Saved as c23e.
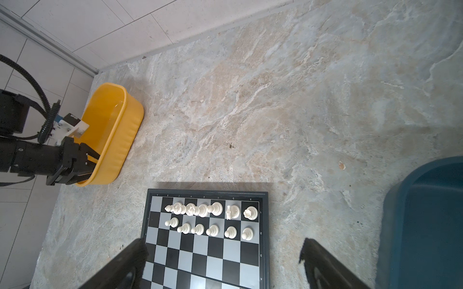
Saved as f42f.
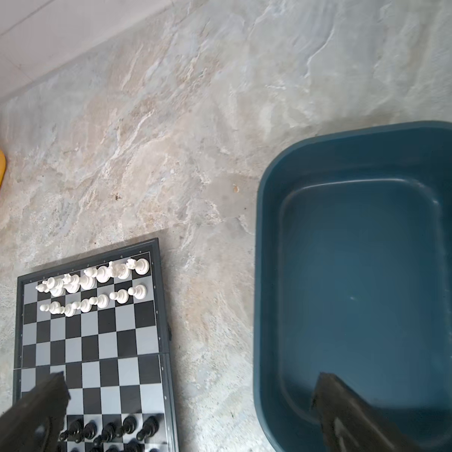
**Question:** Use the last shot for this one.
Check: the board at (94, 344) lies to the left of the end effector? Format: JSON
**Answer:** {"estimate": true}

